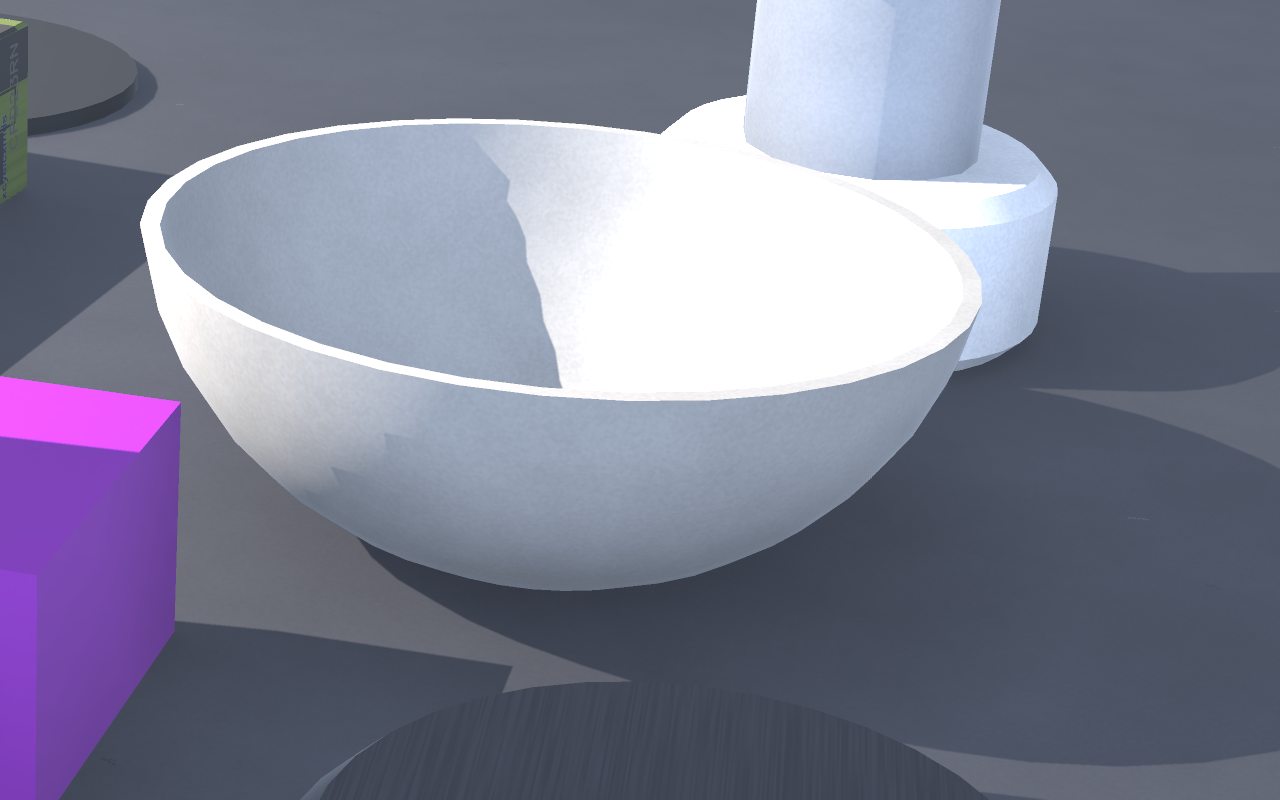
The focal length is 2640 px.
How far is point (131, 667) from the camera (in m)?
0.362
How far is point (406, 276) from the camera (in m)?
0.464
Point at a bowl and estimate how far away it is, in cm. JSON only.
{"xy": [561, 308], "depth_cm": 47.1}
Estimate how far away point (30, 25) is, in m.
0.665
